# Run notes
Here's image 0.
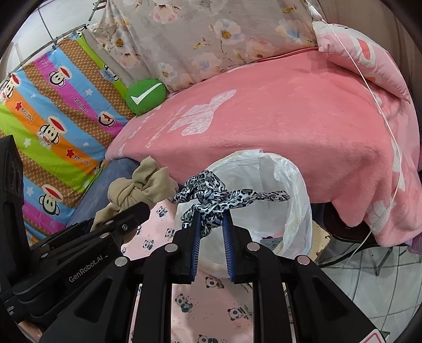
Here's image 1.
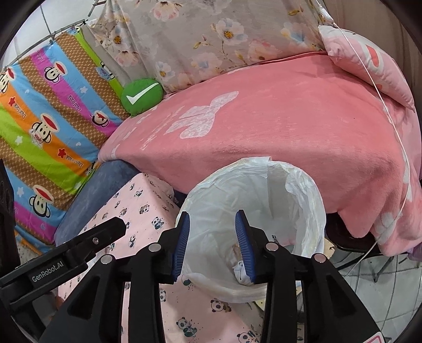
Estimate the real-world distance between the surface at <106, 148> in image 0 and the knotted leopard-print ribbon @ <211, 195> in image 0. Roughly 125.4 cm
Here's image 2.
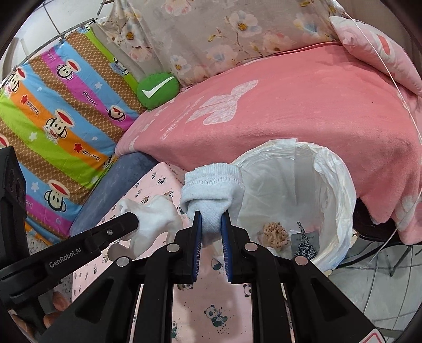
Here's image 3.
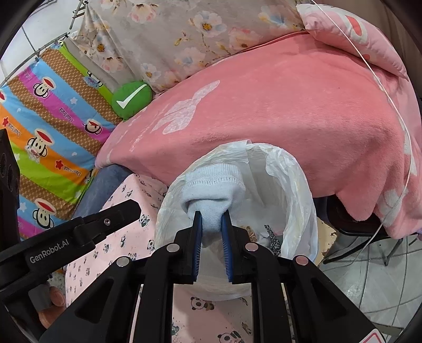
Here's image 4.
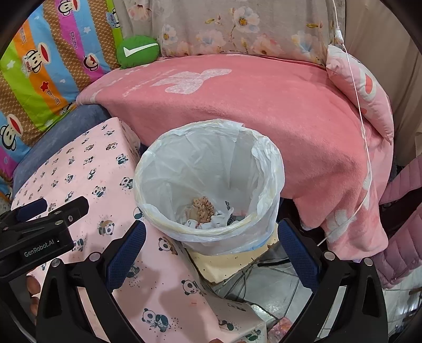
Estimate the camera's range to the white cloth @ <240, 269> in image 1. Roughly 34.9 cm
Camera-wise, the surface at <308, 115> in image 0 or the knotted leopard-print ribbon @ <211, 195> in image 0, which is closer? The knotted leopard-print ribbon @ <211, 195> in image 0
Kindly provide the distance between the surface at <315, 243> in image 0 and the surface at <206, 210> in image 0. Roughly 41.0 cm
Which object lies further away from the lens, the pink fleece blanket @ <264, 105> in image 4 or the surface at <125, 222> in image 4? The pink fleece blanket @ <264, 105> in image 4
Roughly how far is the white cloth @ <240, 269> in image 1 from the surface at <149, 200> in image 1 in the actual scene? Roughly 28.7 cm
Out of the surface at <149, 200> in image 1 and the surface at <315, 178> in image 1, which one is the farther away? The surface at <149, 200> in image 1
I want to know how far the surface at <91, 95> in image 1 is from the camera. Roughly 83.4 cm
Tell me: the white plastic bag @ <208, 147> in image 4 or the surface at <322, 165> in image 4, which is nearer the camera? The surface at <322, 165> in image 4
